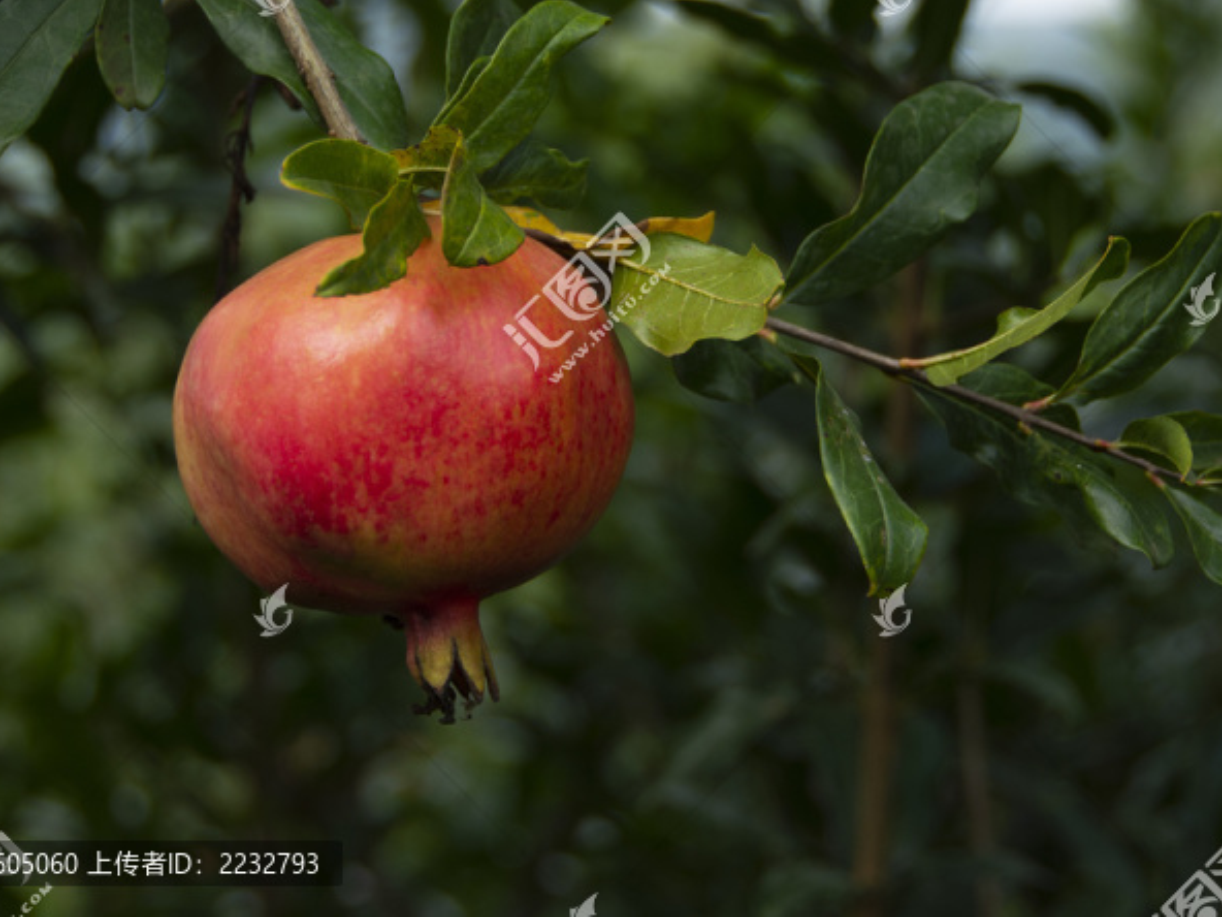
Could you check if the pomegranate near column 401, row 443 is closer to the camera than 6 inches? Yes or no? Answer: No.
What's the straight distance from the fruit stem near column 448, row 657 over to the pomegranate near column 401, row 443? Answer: Approximately 2.1 inches.
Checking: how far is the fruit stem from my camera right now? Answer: Approximately 14.1 inches.
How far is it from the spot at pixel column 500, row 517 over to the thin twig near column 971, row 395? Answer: Approximately 3.6 inches.
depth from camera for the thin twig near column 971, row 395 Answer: Approximately 14.0 inches.
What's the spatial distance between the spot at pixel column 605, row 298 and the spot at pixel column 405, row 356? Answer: Approximately 1.6 inches.
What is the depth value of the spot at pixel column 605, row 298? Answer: Approximately 13.8 inches.
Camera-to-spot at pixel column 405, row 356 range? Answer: Approximately 12.9 inches.
